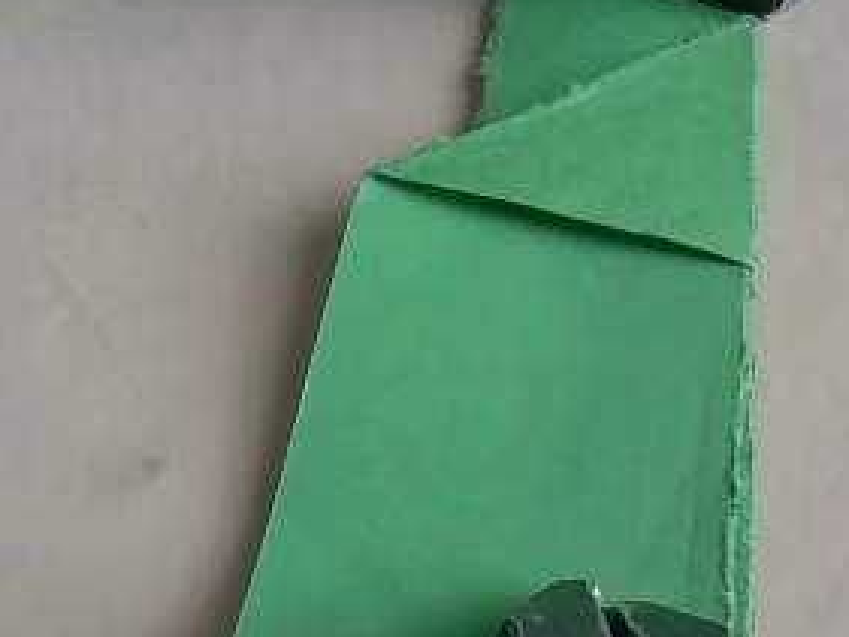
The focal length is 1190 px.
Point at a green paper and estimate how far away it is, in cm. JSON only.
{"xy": [524, 403], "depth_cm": 11.3}
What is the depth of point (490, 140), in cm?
12.4
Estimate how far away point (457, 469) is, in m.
0.109
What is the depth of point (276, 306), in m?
0.128
